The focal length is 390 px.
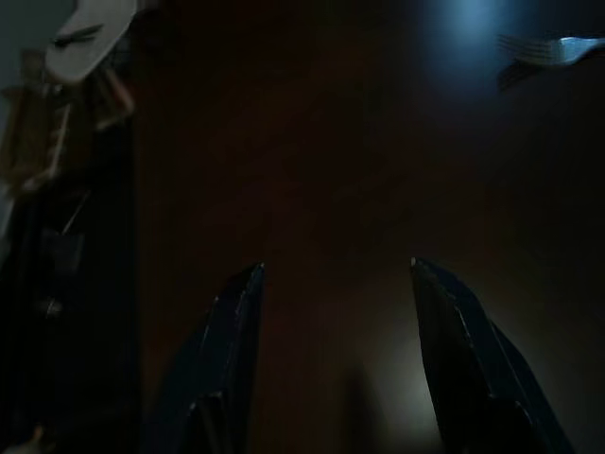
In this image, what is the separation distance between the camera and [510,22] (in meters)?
0.27

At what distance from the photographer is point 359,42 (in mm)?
312

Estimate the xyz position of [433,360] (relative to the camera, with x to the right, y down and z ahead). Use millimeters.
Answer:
(31, 32, 92)

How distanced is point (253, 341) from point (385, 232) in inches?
5.84

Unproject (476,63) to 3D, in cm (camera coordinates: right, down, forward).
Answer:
(11.7, -11.0, 26.1)

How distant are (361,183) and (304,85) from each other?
11.3 centimetres

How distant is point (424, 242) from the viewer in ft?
0.69

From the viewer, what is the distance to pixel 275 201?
10.38 inches

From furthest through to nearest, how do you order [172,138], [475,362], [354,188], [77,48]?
[77,48], [172,138], [354,188], [475,362]

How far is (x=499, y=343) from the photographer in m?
0.07

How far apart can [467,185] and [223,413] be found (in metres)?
0.20

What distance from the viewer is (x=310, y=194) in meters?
0.26

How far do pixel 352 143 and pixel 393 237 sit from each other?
0.262ft

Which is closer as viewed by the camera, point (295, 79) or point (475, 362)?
point (475, 362)

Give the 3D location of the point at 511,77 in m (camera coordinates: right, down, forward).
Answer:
(0.133, -0.095, 0.246)

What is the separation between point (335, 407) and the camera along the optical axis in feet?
0.61

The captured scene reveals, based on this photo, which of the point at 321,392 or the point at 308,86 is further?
the point at 308,86

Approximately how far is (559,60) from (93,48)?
121.3cm

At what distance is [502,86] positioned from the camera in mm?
245

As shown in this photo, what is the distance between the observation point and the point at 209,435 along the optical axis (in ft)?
0.22

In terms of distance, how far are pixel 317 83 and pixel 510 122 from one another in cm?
14.6

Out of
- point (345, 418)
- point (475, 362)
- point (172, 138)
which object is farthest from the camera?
point (172, 138)

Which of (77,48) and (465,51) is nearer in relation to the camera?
(465,51)
